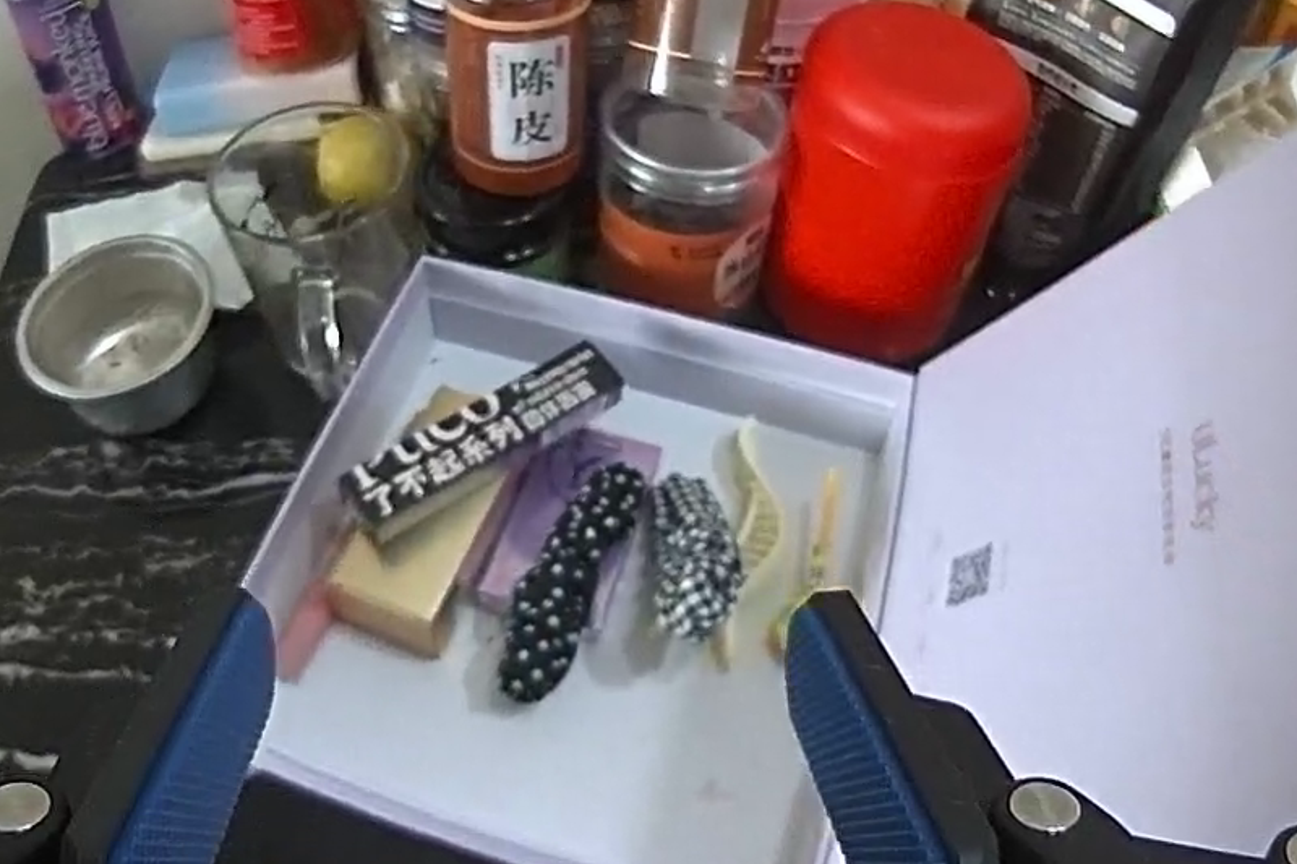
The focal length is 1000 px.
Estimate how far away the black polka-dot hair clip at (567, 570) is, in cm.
38.1
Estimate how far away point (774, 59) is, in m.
0.436
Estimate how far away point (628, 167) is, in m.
0.411
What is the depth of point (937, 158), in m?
0.363
